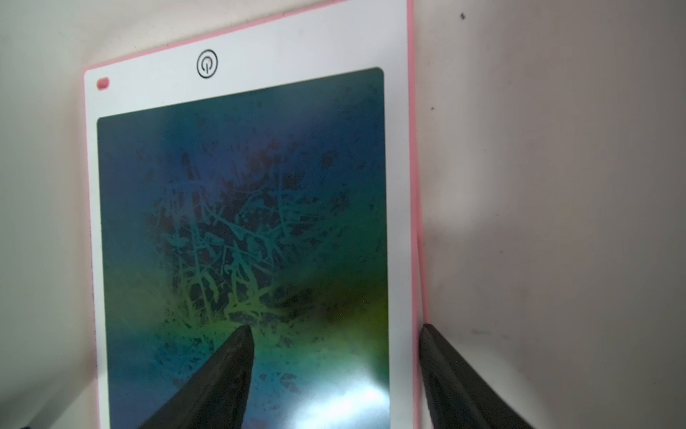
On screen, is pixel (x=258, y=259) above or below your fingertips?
above
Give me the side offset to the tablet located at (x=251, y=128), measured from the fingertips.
40 millimetres to the left
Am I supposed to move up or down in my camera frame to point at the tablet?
up
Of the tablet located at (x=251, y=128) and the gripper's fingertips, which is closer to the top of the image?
the tablet located at (x=251, y=128)
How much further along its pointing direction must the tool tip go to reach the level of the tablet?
50 millimetres
